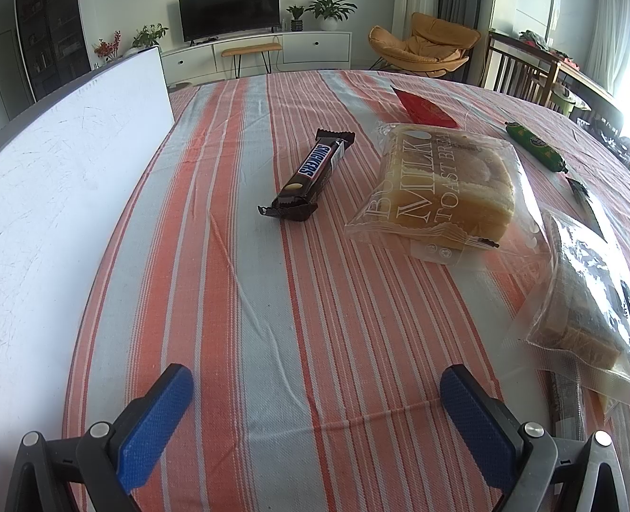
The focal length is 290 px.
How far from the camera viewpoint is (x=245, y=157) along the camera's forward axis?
0.669ft

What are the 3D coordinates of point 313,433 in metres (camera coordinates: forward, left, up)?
(0.088, 0.001, -0.061)

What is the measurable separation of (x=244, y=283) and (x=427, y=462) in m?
0.11

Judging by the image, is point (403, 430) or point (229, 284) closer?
point (403, 430)

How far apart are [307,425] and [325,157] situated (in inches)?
5.70

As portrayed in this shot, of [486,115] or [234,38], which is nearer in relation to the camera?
[486,115]

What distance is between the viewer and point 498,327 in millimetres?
114

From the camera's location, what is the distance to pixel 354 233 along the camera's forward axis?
151mm

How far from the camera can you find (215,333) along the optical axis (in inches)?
4.45

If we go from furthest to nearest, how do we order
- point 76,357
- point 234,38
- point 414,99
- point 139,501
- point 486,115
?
point 234,38 → point 486,115 → point 414,99 → point 76,357 → point 139,501

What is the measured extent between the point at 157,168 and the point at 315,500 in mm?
238

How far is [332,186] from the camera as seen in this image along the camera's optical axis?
0.586 feet

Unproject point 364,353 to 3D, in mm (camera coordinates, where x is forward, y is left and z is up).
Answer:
(108, -19, -38)

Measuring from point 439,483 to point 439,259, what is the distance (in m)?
0.11

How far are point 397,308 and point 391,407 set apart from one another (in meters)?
0.04

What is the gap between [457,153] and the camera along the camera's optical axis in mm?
134

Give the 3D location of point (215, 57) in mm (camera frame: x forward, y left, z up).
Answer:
(1841, 787, 1608)

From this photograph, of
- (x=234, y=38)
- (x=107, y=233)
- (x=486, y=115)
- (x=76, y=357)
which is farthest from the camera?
(x=234, y=38)

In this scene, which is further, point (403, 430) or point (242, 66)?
point (242, 66)

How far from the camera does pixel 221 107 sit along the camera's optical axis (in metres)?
0.29

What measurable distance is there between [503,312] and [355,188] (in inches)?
4.42

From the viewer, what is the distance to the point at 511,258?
0.14 m

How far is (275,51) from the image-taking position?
1.92m
